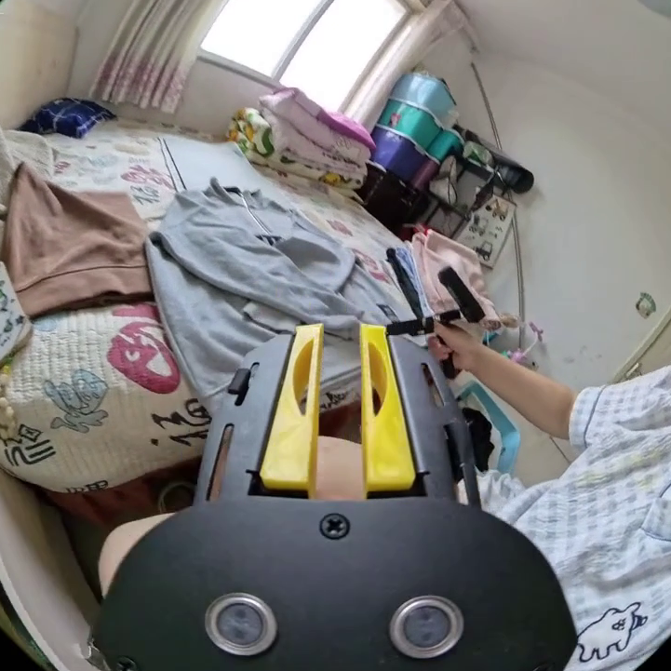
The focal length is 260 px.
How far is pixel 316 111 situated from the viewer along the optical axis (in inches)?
59.22

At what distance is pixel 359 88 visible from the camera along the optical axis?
2247 millimetres

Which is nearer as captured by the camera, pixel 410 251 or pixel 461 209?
pixel 410 251

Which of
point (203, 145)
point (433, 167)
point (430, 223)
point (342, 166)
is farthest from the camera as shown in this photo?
point (430, 223)

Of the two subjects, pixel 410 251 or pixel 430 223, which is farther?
pixel 430 223

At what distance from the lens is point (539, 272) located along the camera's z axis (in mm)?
2428

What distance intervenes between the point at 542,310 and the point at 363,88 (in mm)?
3385

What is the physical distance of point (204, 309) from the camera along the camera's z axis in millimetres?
515

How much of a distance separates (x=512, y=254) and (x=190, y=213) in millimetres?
3251

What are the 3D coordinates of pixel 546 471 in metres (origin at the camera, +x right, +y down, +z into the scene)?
(2.309, 1.540, 2.082)

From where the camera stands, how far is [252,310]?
22.67 inches

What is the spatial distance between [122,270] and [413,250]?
119.2 cm

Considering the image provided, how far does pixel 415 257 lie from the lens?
1207 millimetres

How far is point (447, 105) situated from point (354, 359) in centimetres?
318.9

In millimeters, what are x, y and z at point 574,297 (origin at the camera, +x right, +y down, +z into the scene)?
(2711, -390, 2179)

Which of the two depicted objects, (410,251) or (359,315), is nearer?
(359,315)

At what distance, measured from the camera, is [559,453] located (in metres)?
2.481

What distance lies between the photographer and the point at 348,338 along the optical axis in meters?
0.696

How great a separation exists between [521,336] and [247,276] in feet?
10.257

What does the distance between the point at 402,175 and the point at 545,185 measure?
176.2 cm

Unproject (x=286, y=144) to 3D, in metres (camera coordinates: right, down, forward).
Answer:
(-0.364, -1.365, 1.552)

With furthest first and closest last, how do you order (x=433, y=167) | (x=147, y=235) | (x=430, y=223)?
(x=430, y=223) > (x=433, y=167) > (x=147, y=235)

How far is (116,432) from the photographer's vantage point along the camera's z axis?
12.88 inches
